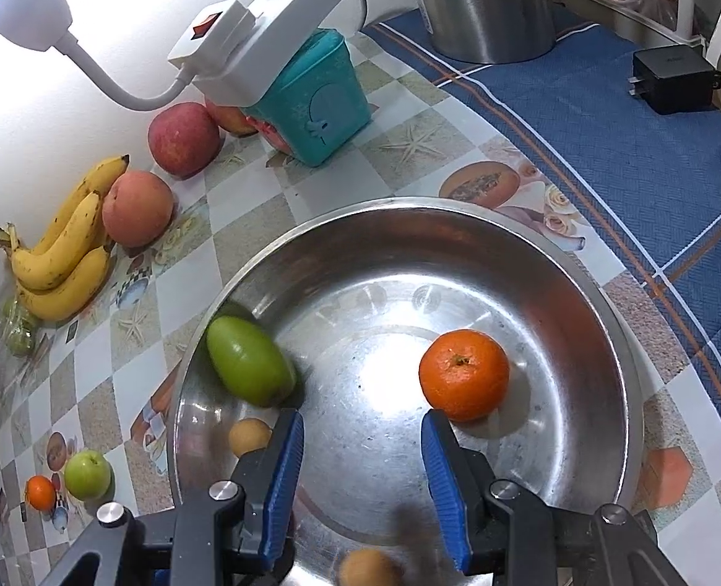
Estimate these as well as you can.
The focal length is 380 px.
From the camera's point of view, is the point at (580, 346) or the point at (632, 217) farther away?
the point at (632, 217)
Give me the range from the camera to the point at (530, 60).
26.4 cm
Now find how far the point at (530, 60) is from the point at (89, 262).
45.9 cm
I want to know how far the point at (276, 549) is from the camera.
6.7 cm
